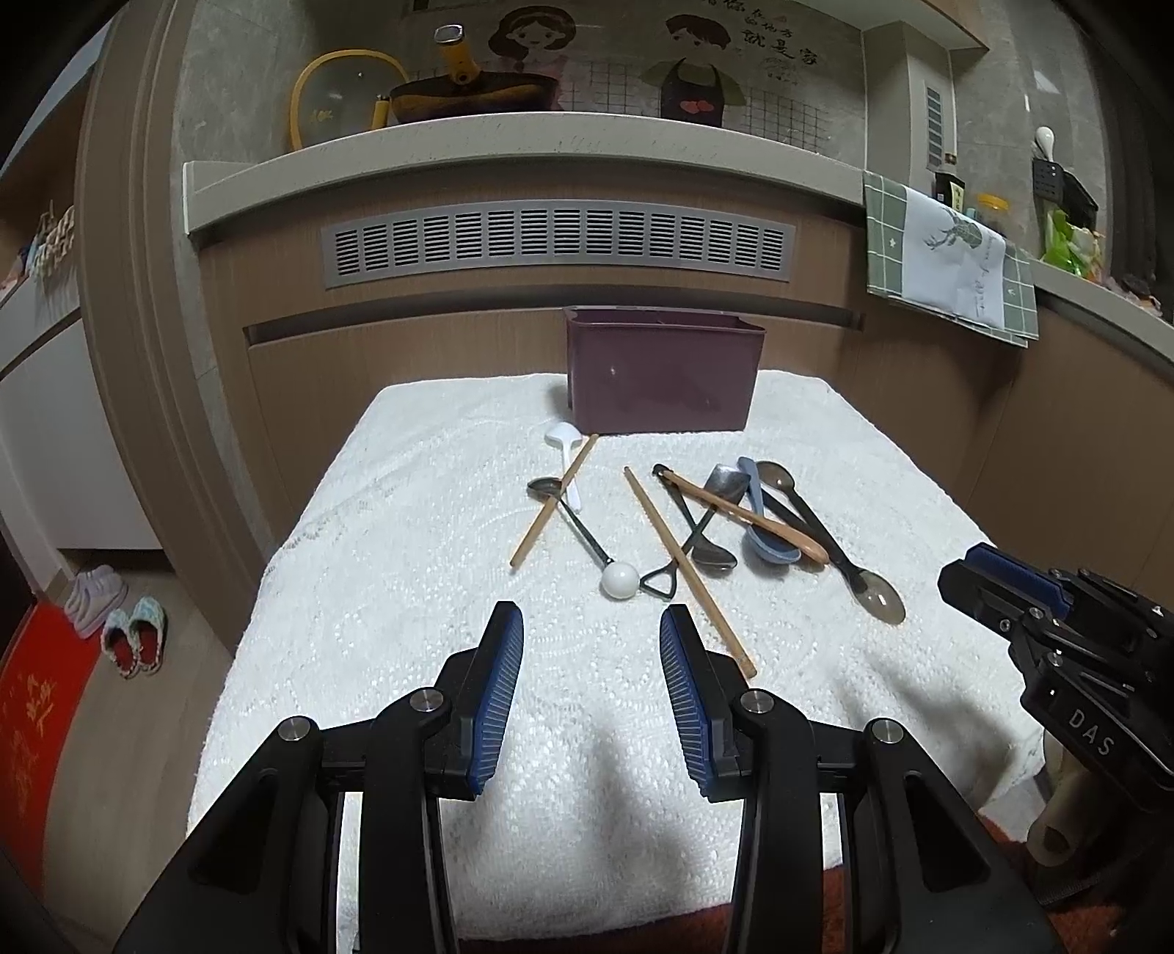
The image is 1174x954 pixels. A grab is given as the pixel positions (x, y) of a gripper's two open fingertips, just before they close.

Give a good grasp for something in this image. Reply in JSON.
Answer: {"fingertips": [[728, 573], [790, 517]]}

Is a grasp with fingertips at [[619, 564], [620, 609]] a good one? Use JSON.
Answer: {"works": true}

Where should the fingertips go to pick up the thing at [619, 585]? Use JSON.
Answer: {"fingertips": [[578, 574], [663, 597]]}

